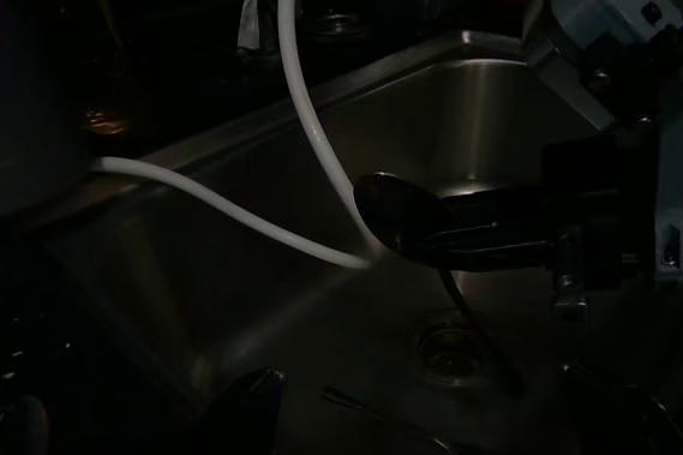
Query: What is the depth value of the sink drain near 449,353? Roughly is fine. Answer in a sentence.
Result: In this image, the depth of the sink drain near 449,353 is roughly 19 in.
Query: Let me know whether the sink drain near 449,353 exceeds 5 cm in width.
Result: yes
